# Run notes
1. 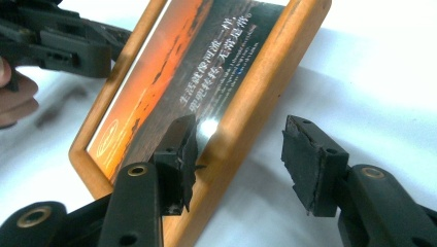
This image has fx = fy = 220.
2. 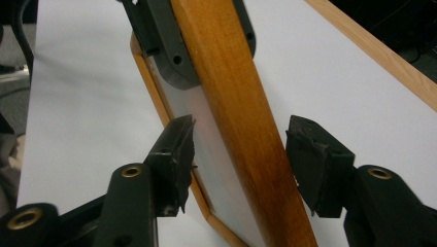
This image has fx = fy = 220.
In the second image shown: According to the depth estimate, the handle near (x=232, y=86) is 7.6 centimetres from the camera.
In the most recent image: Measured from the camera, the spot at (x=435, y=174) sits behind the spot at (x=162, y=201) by 17.4 centimetres.
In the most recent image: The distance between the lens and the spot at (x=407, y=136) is 28.0 centimetres.
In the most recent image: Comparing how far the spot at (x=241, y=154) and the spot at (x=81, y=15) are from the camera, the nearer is the spot at (x=241, y=154).
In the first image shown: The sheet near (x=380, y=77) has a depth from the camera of 13.3 centimetres.
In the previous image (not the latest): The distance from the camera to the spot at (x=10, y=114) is 19.2 centimetres.
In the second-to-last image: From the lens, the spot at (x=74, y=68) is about 14.5 centimetres away.
